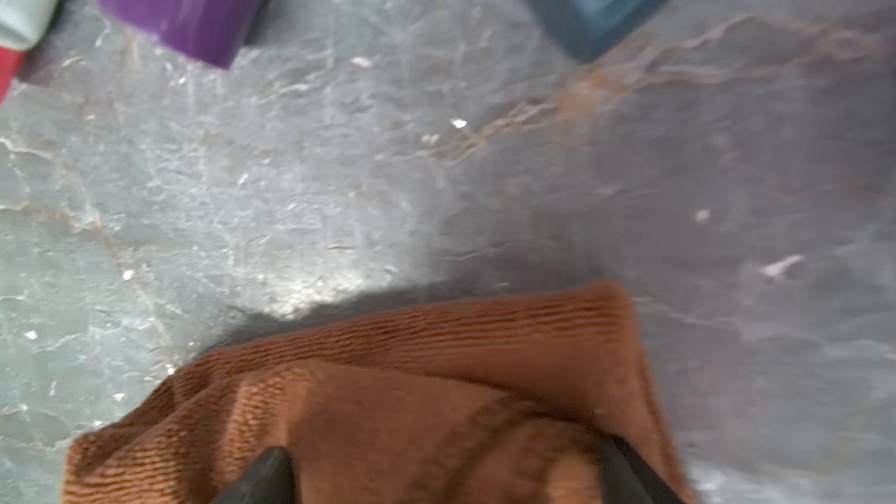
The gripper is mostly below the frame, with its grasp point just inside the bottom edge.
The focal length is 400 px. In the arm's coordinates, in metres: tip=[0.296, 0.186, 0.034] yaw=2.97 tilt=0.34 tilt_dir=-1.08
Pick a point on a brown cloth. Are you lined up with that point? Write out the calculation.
Brown cloth: at (436, 411)
Where the gripper would land: (462, 426)
Gap right in the picture: about 0.000 m
Gap up in the picture: about 0.020 m
Picture right, in the arm's axes = (cos(yaw), sin(yaw)) = (cos(2.97), sin(2.97)) = (-0.985, 0.171)
Picture up, in the arm's axes = (-sin(yaw), cos(yaw)) = (-0.171, -0.985)
Move = gap right * picture right + gap up * picture up = 0.000 * (-0.985, 0.171) + 0.020 * (-0.171, -0.985) = (-0.003, -0.020) m
Goal = tip + move = (0.296, 0.186) + (-0.003, -0.020) = (0.293, 0.166) m
Distance to move = sqrt((-0.003)^2 + (-0.020)^2) = 0.02022 m
Lined up (within 0.02 m)? 0.02022 >= 0.02, so no
